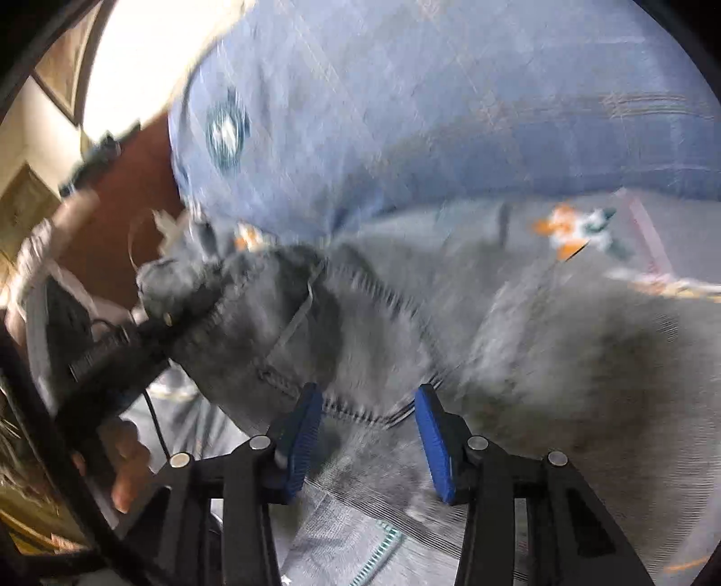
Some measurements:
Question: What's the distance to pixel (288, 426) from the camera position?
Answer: 3.6 in.

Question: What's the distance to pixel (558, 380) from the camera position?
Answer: 5.6 in.

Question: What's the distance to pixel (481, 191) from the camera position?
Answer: 11.8 in.

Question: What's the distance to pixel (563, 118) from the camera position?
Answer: 7.0 in.

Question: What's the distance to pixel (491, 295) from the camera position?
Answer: 8.0 in.

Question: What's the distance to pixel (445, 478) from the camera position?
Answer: 2.8 in.

